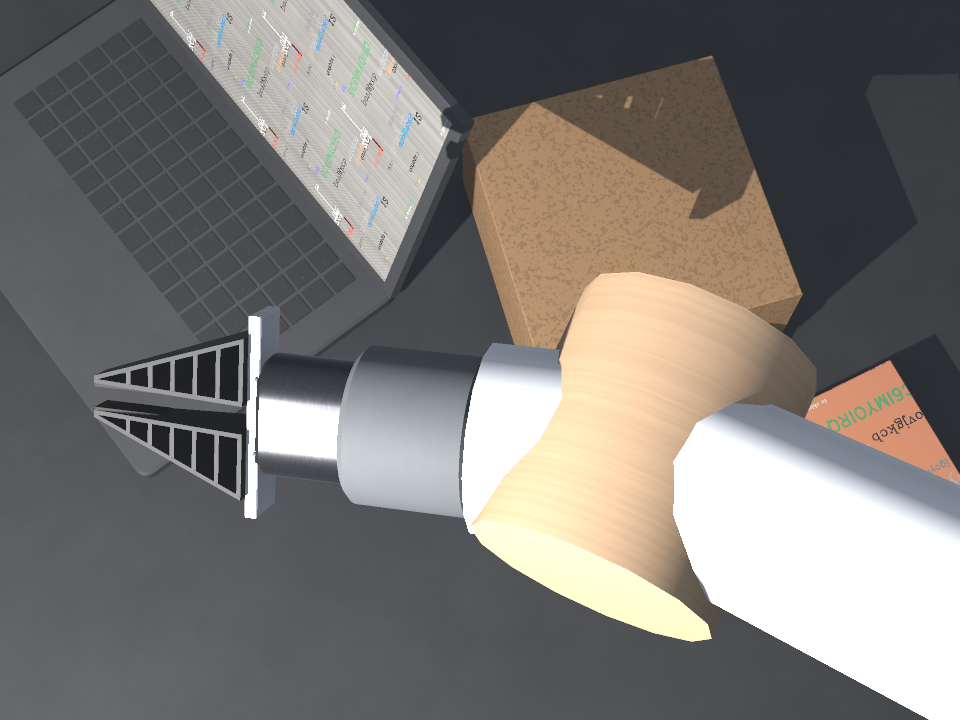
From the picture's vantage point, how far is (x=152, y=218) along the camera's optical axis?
1.133 metres

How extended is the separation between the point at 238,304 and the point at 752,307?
0.353m

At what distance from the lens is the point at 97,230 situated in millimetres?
1131

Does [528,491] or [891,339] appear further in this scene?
[891,339]

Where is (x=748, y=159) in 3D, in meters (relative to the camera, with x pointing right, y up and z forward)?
(0.176, 0.132, 1.056)

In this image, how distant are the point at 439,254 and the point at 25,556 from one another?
349 millimetres

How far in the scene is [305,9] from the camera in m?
1.031

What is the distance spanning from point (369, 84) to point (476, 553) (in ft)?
1.035

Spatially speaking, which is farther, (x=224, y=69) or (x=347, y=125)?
(x=224, y=69)

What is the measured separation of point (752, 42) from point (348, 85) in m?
0.333

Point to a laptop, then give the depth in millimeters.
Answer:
(214,181), 1142 millimeters

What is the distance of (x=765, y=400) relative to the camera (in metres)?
0.645

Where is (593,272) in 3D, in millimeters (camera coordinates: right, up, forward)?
(73, 56, 1031)

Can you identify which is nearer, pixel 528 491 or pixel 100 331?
pixel 528 491

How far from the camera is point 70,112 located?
3.804 ft

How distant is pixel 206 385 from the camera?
2.356 ft

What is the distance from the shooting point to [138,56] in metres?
1.175

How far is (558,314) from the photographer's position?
1.022 m
